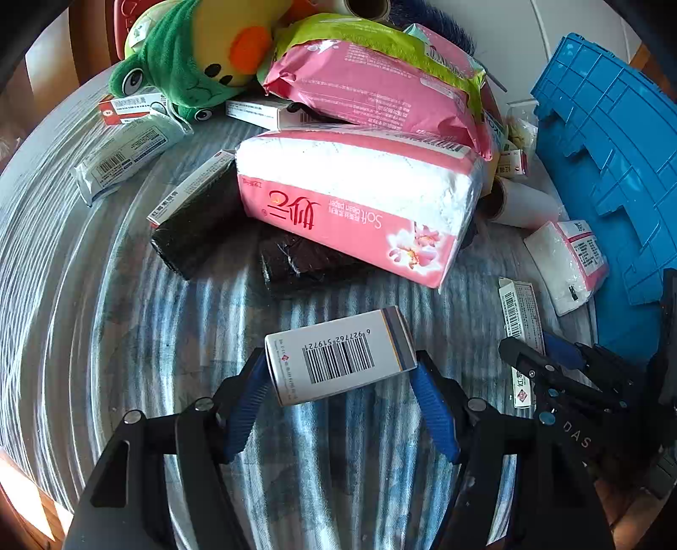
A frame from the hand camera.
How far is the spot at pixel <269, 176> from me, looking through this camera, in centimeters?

about 11.6 cm

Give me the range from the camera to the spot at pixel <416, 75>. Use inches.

about 4.5 in

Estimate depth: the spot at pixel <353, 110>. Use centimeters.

about 12.9 cm

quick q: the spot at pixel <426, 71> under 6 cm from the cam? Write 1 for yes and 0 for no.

0

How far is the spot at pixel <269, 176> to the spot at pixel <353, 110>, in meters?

about 0.068 m

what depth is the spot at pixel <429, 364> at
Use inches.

about 4.0 in

